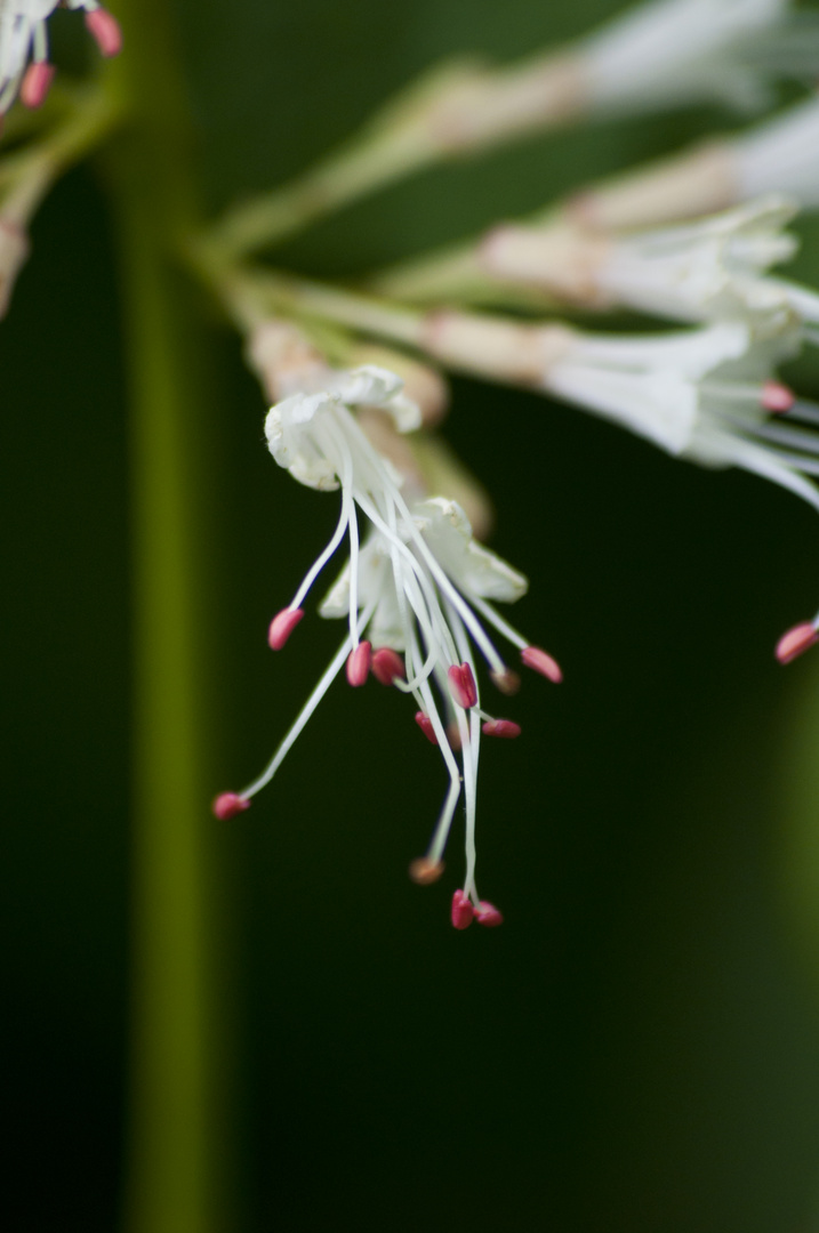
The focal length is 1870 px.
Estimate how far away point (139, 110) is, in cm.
10.6
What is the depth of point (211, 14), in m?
0.13
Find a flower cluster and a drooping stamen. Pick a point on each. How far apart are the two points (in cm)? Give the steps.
Flower cluster: pixel (401, 602), depth ≈ 9.1 cm
Drooping stamen: pixel (307, 708), depth ≈ 8.9 cm
Difference across the image ≈ 0.7 cm
Depth difference = 9.1 - 8.9 = 0.2 cm
Straight-line distance = sqrt(difference across the image^2 + depth difference^2) = sqrt(0.7^2 + 0.2^2) = 0.7 cm
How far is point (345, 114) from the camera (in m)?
0.14
